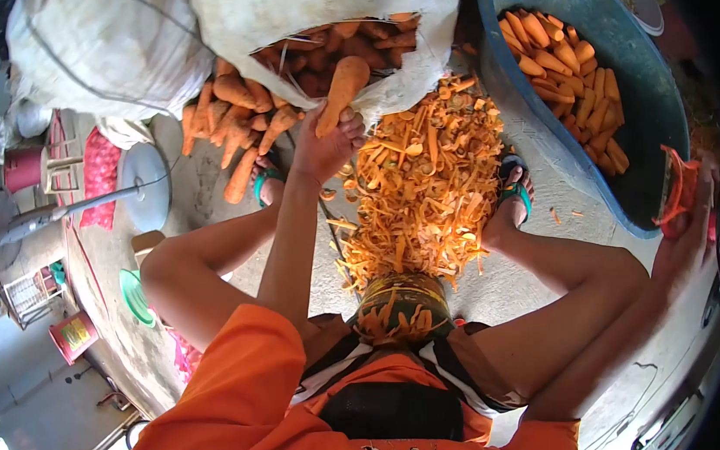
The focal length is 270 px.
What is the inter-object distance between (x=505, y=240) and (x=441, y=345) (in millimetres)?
291

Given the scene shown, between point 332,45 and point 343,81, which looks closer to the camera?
point 343,81

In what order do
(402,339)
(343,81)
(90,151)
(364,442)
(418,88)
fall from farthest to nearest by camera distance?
(90,151) → (418,88) → (402,339) → (343,81) → (364,442)

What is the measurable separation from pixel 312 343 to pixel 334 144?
1.045 feet

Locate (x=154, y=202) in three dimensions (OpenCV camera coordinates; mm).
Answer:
(-865, -103, 894)

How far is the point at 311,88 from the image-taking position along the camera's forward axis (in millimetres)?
606

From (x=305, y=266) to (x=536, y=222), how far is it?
2.195 ft

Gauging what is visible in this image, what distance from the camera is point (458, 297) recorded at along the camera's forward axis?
0.760 meters

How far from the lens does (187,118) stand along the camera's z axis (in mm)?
719

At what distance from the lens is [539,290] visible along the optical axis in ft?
2.313

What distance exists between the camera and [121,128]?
2.272ft

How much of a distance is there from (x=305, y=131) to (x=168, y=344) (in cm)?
163.7

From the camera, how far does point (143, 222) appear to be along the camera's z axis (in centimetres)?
94.1

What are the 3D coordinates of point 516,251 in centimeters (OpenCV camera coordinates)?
(35.0, 5.6, 52.2)

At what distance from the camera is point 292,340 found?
0.986 feet

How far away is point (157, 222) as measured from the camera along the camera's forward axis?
916mm

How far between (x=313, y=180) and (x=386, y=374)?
316 millimetres

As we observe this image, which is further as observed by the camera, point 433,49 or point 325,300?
point 325,300

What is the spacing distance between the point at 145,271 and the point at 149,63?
442mm

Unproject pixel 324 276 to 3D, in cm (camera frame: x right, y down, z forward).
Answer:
(-10.9, 16.3, 82.8)

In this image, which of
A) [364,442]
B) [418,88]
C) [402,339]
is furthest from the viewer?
[418,88]

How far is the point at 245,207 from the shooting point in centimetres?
81.4

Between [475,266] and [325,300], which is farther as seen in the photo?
[325,300]
